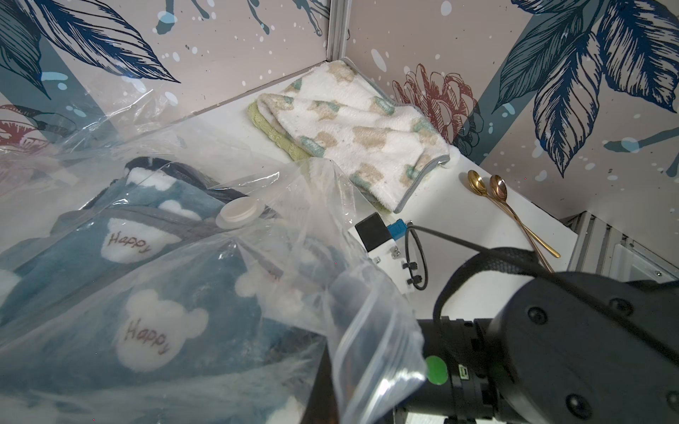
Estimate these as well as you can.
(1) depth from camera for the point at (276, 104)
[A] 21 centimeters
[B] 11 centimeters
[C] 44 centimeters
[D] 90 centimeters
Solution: C
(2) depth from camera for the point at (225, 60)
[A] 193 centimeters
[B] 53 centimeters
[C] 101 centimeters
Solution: B
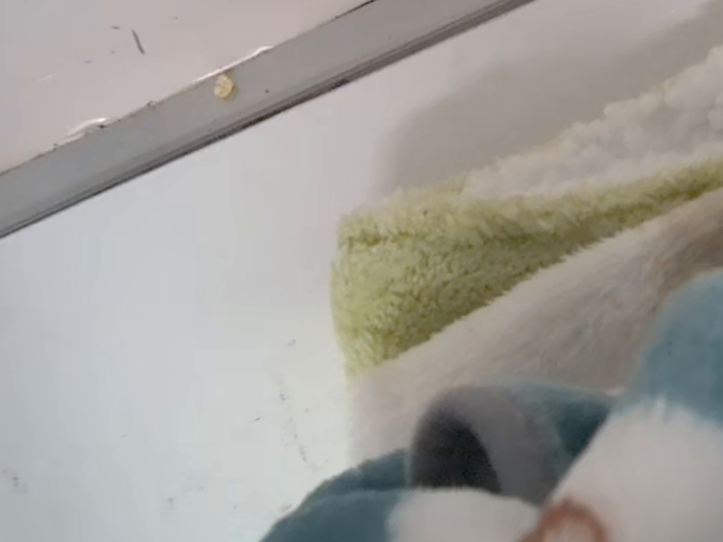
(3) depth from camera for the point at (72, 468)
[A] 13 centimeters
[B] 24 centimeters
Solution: B
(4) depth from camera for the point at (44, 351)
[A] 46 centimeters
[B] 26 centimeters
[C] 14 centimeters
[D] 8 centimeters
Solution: B
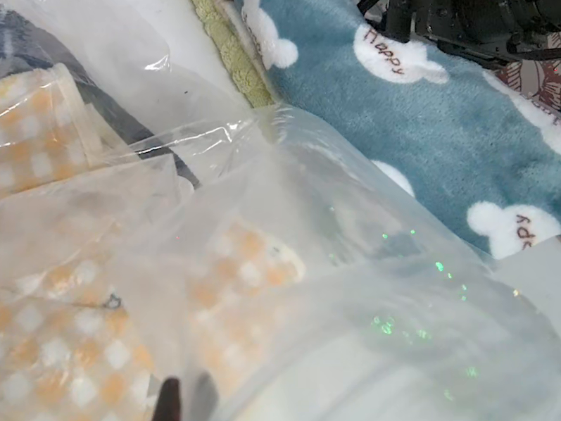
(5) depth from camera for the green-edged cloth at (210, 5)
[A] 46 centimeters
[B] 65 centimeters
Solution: A
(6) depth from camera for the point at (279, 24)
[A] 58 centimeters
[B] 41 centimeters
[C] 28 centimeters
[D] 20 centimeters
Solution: B
